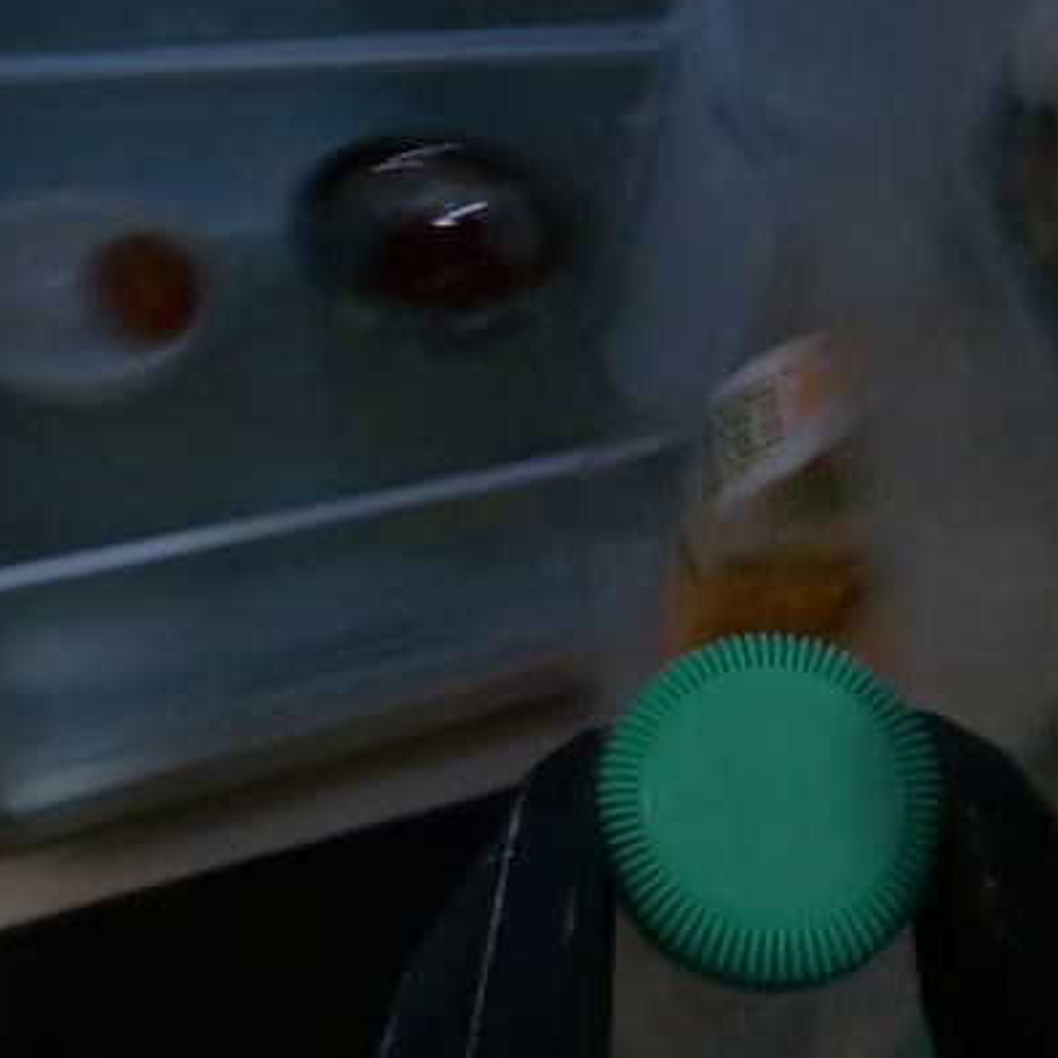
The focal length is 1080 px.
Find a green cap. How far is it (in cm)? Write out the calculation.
Location: (770, 775)
Edges: (768, 636), (768, 987)
Span in pixels = 987 − 636 = 351 px
Physical span ≈ 3.0 cm
Distance = focal length × physical span ÷ span in pixels = 1080 × 3.0 ÷ 351 = 9.2 cm
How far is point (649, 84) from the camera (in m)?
0.578
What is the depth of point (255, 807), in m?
0.869
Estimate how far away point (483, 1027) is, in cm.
7.0
